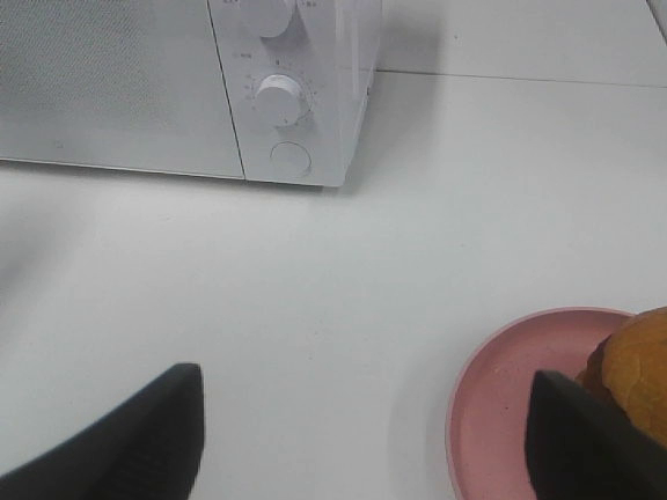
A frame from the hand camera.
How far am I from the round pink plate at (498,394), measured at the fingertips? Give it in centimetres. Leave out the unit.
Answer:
28
